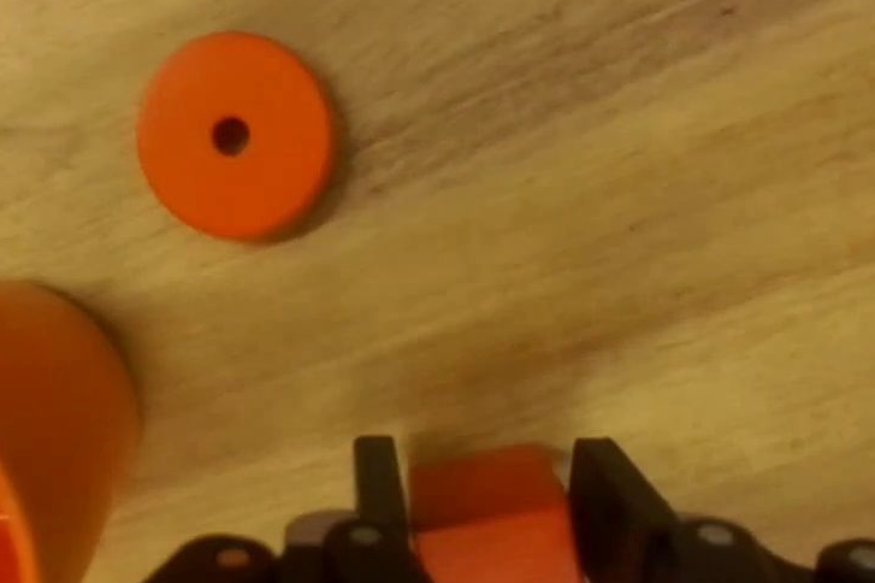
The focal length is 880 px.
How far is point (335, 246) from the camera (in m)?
0.176
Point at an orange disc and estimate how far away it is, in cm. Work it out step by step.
Position in the image: (238, 149)
Edges: (212, 234), (261, 37)
Size in the image = √((261 - 212)² + (234 - 37)²) = 203 px
Physical size ≈ 3.6 cm
Distance = focal length · physical size / size in the image = 880 · 3.6 / 203 = 15.6 cm
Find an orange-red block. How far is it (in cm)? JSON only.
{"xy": [490, 499], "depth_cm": 16.2}
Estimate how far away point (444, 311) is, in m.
0.178
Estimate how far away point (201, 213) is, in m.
0.166
